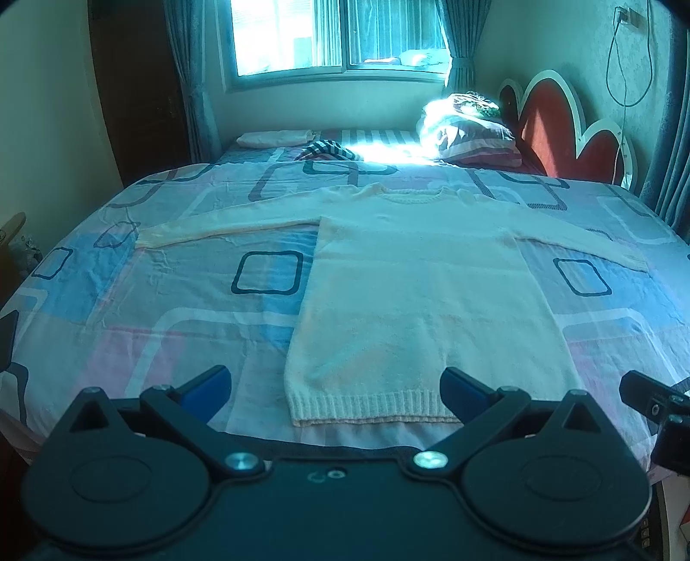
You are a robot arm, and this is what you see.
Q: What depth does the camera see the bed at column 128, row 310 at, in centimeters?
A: 43.2 cm
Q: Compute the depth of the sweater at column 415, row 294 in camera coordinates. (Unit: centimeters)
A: 44.6 cm
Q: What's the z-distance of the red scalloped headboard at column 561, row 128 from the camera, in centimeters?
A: 119.4 cm
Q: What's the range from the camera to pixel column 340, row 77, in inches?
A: 74.8 in
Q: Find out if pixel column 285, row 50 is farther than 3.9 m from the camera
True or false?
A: false
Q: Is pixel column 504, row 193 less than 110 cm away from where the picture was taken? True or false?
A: true
